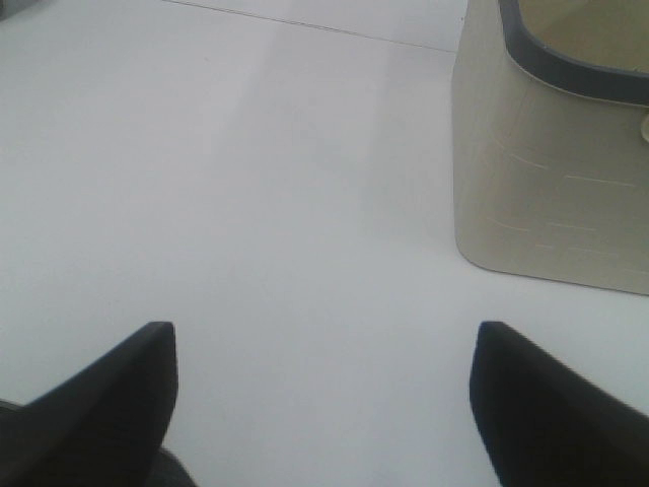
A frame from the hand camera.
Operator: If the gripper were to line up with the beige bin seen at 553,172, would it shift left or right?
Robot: Right.
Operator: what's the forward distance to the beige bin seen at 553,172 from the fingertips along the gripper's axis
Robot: 0.24 meters.
